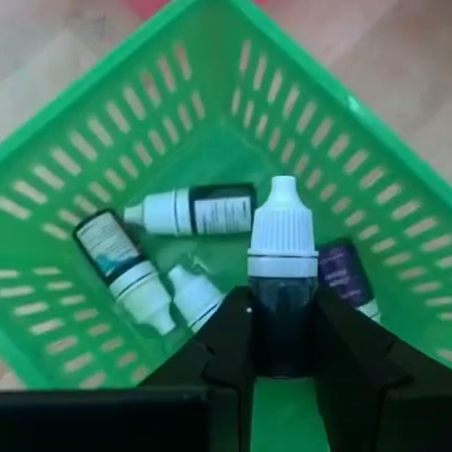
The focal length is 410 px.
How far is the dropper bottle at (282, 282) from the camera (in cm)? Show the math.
Physical size ≈ 4.9 cm
Edges: (282, 176), (282, 377)
Size in pixels = 377 - 176 = 201 px
Depth = focal length * physical size / size in pixels = 410 * 4.9 / 201 = 10.0 cm
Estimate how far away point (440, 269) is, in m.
0.133
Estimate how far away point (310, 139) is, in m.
0.137
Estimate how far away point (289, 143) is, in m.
0.148
